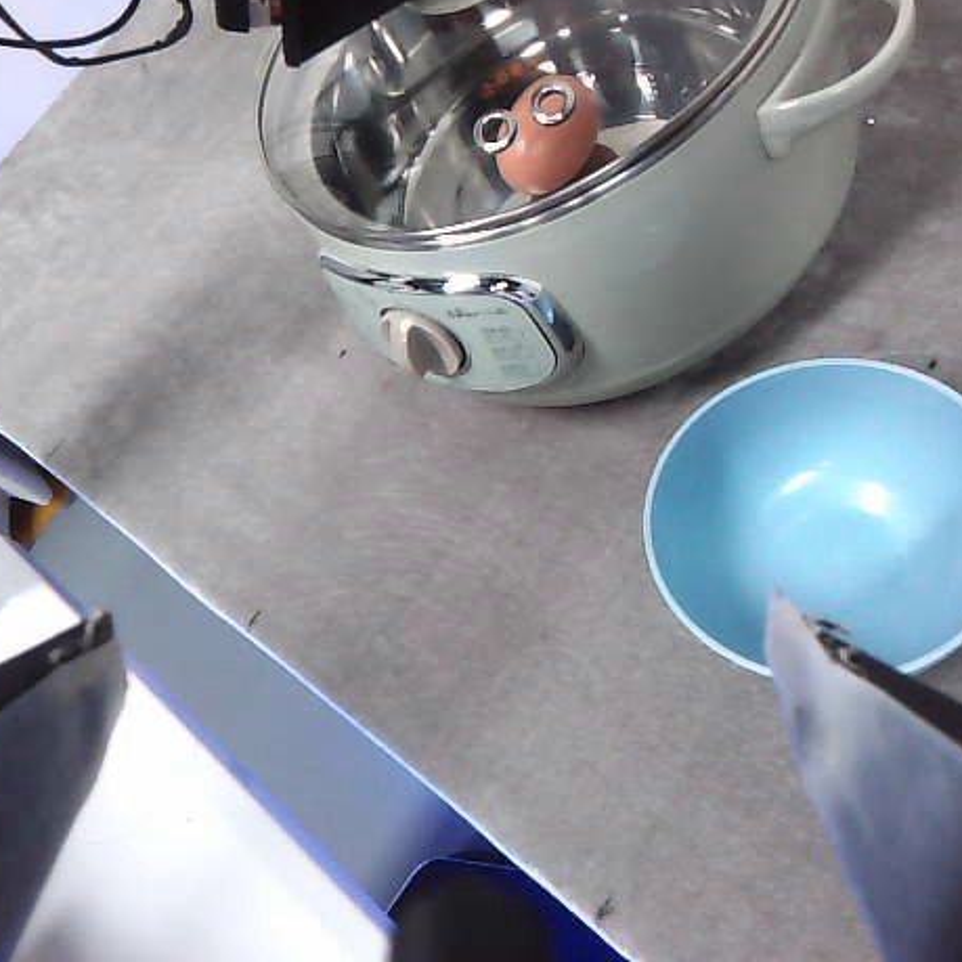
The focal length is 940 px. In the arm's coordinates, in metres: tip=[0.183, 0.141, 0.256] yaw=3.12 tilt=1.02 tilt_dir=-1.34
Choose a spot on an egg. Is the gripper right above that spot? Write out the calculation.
Egg: pixel (548, 139)
Where the gripper would land: (724, 913)
Gap right in the picture ≈ -0.016 m
Gap up in the picture ≈ 0.301 m
Picture right, in the arm's axes = (cos(yaw), sin(yaw)) = (cos(3.12), sin(3.12)) = (-1.000, 0.022)
Picture up, in the arm's axes = (-sin(yaw), cos(yaw)) = (-0.022, -1.000)
Move = gap right * picture right + gap up * picture up = -0.016 * (-1.000, 0.022) + 0.301 * (-0.022, -1.000) = (0.009, -0.301) m
Goal = tip + move = (0.183, 0.141) + (0.009, -0.301) = (0.192, -0.160) m
Length of the move = sqrt(0.009^2 + (-0.301)^2) = 0.301 m
Lined up (within 0.02 m)? 0.301 >= 0.02, so no
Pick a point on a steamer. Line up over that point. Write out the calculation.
Steamer: pixel (606, 271)
Where the gripper would land: (724, 913)
Gap right in the picture ≈ 0.005 m, after correcting for the viewing angle (in raw pixels, the point is left of the landing spot)
Gap up in the picture ≈ 0.199 m
Picture right, in the arm's axes = (cos(yaw), sin(yaw)) = (cos(3.12), sin(3.12)) = (-1.000, 0.022)
Picture up, in the arm's axes = (-sin(yaw), cos(yaw)) = (-0.022, -1.000)
Move = gap right * picture right + gap up * picture up = 0.005 * (-1.000, 0.022) + 0.199 * (-0.022, -1.000) = (-0.009, -0.199) m
Goal = tip + move = (0.183, 0.141) + (-0.009, -0.199) = (0.174, -0.058) m
Length of the move = sqrt((-0.009)^2 + (-0.199)^2) = 0.199 m
Lined up to begin with (within 0.02 m)? 0.199 >= 0.02, so no
